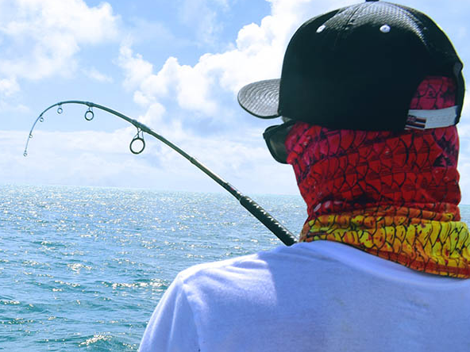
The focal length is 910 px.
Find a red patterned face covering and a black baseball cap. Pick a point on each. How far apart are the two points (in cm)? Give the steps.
Red patterned face covering: pixel (389, 190), depth: about 95.4 cm
Black baseball cap: pixel (360, 71), depth: about 94.6 cm
Difference across the image: about 12.7 cm
Depth difference = 95.4 - 94.6 = 0.8 cm
Straight-line distance = sqrt(difference across the image^2 + depth difference^2) = sqrt(12.7^2 + 0.8^2) = 12.7 cm
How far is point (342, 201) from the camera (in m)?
0.967
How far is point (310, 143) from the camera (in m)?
0.996
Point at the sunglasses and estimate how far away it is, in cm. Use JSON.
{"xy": [278, 139], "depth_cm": 107.0}
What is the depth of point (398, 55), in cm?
94.3
